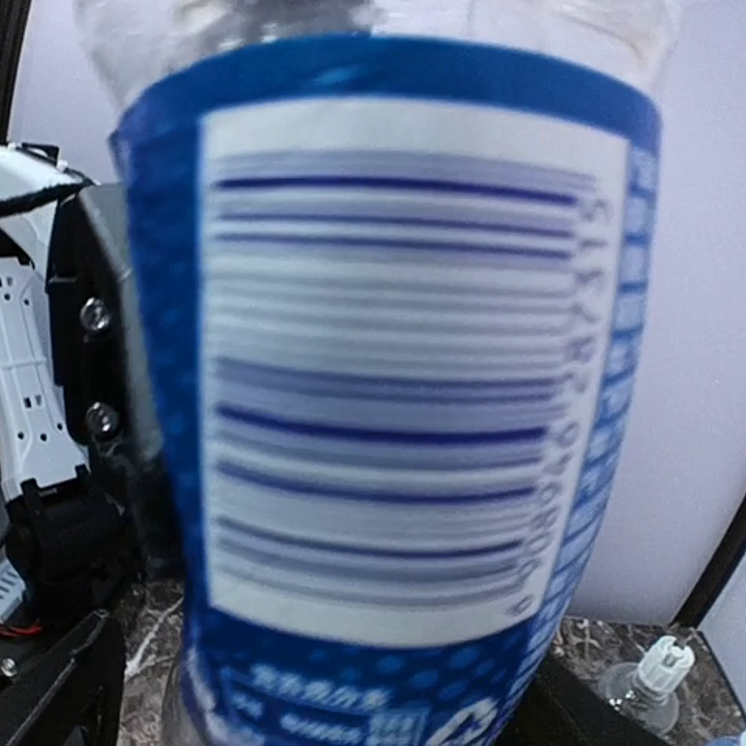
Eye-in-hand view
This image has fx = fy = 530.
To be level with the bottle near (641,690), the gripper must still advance 8.1 centimeters.
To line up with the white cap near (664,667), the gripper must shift right.
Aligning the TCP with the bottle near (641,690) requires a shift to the right.
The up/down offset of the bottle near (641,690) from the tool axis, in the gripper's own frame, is 21.1 centimeters down.
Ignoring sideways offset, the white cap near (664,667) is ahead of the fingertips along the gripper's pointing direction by 8.2 centimeters.
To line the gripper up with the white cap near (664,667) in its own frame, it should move 23.2 centimeters to the right and 18.8 centimeters down.
